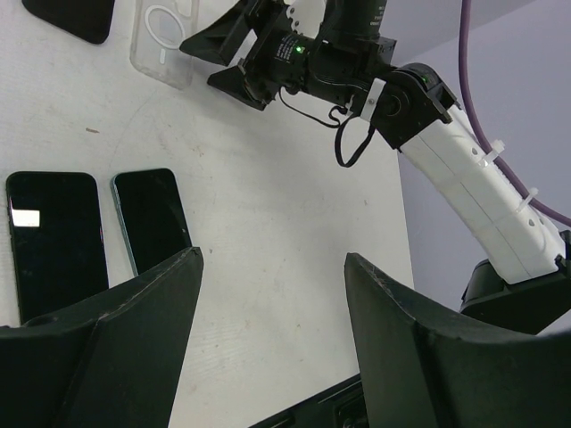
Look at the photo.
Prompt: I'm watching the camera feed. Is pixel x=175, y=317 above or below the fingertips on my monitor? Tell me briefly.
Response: In the frame, pixel x=175, y=317 is below the fingertips.

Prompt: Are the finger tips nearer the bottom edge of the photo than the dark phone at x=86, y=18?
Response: Yes.

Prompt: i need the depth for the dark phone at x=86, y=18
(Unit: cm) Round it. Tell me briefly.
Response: It's 36 cm away.

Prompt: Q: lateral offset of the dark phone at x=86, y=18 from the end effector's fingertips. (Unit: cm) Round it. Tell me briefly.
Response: It's 21 cm left.

